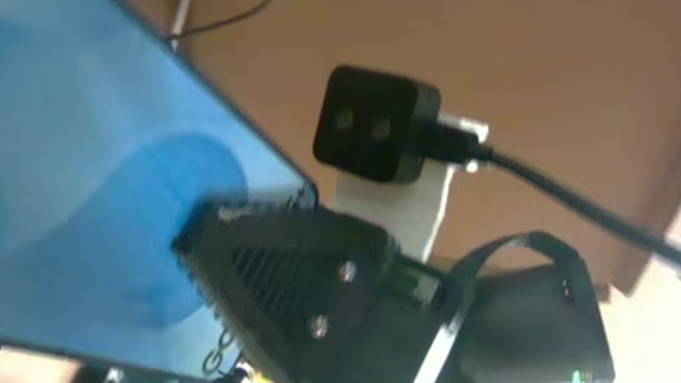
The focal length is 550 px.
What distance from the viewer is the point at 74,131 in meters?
0.107

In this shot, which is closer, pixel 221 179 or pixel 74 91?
pixel 74 91

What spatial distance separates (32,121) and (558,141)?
2.878 feet

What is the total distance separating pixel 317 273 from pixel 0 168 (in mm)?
107

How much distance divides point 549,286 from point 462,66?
0.636 metres

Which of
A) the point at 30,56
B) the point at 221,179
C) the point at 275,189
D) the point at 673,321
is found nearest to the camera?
the point at 30,56

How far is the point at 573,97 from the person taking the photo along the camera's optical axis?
849 millimetres

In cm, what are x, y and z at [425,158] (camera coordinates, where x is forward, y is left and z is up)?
(22.2, -3.3, 1.3)

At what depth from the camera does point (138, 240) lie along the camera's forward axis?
140mm

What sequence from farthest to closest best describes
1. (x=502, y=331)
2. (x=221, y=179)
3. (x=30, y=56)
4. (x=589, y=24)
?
1. (x=589, y=24)
2. (x=502, y=331)
3. (x=221, y=179)
4. (x=30, y=56)

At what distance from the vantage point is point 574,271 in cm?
24.8

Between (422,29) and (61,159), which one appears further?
(422,29)

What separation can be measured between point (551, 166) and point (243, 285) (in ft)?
2.703

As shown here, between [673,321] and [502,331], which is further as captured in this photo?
[673,321]

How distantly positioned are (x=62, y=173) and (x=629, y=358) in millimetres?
3362

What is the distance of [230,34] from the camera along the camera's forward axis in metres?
0.840

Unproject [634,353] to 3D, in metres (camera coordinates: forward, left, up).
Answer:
(2.937, -1.515, -0.846)

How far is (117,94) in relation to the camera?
0.378 ft

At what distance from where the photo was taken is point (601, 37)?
0.806m

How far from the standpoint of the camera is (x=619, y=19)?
794 millimetres

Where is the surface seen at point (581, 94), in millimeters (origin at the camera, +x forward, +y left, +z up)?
(846, -351, 142)

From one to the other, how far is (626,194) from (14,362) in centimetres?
88.9

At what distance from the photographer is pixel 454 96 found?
33.81 inches
